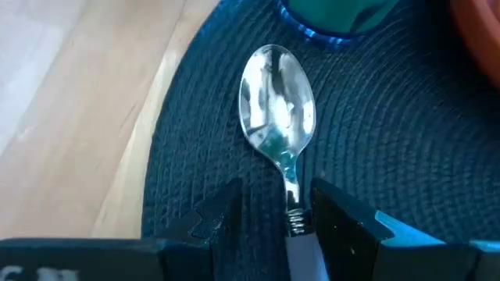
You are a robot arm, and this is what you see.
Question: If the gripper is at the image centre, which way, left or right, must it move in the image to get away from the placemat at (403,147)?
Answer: left

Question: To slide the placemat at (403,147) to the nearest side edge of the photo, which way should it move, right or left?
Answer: right

